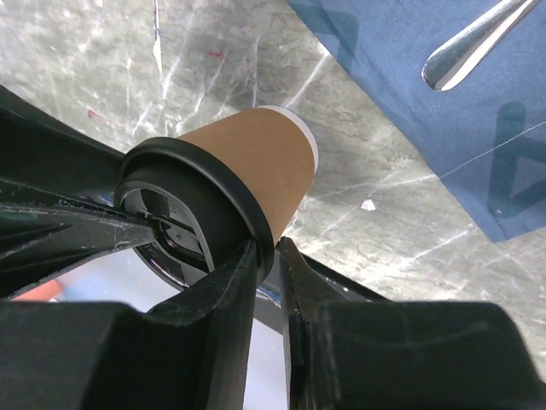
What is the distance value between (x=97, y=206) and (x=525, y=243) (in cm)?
21.5

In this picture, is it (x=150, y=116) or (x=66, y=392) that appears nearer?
(x=66, y=392)

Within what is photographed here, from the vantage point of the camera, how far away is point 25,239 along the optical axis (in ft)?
0.437

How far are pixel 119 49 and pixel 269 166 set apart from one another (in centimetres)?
17.8

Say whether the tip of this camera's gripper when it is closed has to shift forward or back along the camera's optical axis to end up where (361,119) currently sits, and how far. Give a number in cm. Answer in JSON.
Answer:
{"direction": "forward", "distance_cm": 3.8}

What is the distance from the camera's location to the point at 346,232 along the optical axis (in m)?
0.239

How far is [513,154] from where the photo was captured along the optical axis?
0.156 m

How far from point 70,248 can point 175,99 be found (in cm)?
14.2

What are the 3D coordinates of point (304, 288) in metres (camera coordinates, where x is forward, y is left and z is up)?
(0.087, -0.006, -0.022)

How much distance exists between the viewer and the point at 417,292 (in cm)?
23.7

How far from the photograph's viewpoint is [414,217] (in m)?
0.205

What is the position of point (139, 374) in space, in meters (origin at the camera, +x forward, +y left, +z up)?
(0.039, 0.016, -0.020)

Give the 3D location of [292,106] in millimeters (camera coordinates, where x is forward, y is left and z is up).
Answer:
(204, -8, 59)

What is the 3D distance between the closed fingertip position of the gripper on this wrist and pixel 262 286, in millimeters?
188

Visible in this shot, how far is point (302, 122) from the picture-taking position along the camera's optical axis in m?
0.204

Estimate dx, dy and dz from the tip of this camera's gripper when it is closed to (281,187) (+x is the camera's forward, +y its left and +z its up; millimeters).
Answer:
(9, -6, 26)

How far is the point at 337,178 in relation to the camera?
0.711ft

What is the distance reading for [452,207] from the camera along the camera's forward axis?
0.620 ft

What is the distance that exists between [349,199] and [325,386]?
0.197m

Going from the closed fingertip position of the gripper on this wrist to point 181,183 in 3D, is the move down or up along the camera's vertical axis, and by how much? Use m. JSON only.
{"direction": "up", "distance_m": 0.026}

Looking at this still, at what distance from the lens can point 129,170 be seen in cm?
15.7

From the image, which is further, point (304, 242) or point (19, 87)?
point (19, 87)

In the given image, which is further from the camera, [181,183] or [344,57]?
[344,57]

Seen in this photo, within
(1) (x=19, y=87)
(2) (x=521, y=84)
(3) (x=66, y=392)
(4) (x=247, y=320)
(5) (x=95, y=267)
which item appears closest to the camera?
(3) (x=66, y=392)

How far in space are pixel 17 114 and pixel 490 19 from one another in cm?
20.1

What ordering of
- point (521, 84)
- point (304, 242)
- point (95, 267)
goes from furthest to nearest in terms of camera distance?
point (95, 267), point (304, 242), point (521, 84)

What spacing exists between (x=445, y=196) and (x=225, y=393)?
0.161 meters
